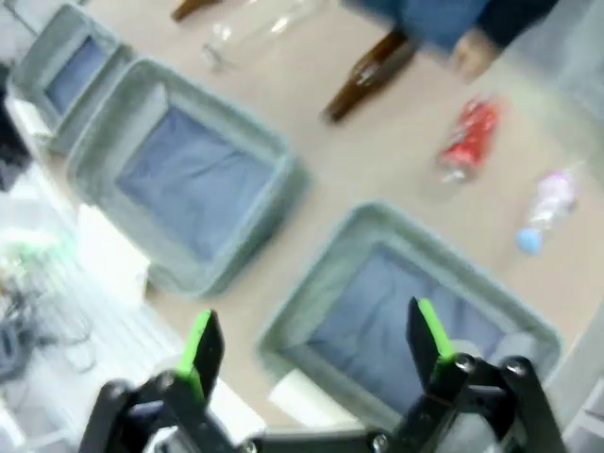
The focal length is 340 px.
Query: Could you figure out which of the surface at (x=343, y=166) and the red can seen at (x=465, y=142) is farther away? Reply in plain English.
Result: The surface at (x=343, y=166) sits farther back.
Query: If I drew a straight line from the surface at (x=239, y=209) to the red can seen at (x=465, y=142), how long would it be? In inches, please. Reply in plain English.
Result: Straight line: 12.3 inches.
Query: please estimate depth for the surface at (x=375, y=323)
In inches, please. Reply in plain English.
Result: 16.2 inches from the camera.
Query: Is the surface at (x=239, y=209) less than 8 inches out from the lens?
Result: no
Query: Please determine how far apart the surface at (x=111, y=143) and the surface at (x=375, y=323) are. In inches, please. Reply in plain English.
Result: I'd say 18.2 inches.
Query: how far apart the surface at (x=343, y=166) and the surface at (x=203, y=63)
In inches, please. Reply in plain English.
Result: Around 12.0 inches, point to point.
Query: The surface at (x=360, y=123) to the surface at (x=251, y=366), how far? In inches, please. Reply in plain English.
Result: Roughly 14.4 inches.
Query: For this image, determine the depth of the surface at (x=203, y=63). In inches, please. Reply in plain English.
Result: It's roughly 20.5 inches from the lens.
